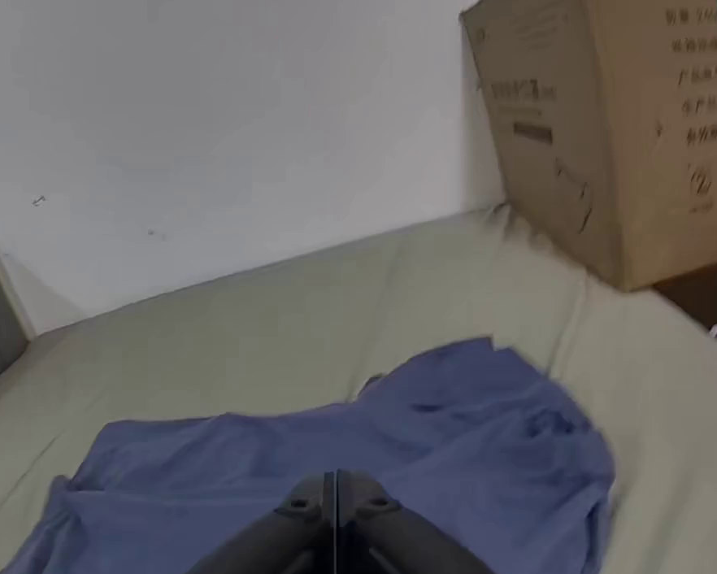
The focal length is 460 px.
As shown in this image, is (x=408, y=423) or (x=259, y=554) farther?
(x=408, y=423)

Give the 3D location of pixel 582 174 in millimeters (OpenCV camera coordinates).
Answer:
(347, -172, 648)

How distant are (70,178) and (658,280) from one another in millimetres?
1391

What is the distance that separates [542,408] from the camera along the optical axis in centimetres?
42.4

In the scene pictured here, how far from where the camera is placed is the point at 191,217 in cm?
117.2

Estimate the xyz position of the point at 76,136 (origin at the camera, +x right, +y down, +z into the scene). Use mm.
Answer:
(-769, -416, 1069)

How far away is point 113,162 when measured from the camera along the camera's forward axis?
1.104 meters

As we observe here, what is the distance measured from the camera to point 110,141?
1081 millimetres

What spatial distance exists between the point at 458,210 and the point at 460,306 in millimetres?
543

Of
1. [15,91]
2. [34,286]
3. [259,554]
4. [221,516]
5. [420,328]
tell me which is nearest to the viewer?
[259,554]

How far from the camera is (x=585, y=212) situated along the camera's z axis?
678 mm

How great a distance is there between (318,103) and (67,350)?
0.905 metres

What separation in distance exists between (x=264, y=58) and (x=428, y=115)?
428 millimetres

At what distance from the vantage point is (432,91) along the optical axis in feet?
3.494

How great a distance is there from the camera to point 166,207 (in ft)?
3.801

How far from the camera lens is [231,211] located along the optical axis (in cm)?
116.9

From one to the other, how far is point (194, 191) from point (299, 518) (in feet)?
3.865

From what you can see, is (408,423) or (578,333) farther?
(578,333)

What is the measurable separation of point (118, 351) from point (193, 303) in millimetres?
225

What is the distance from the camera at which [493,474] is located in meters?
0.373

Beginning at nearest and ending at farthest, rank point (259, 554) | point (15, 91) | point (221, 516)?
point (259, 554) → point (221, 516) → point (15, 91)

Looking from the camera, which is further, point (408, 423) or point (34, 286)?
point (34, 286)

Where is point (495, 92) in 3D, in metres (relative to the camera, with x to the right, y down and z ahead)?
(0.314, -0.438, 0.959)
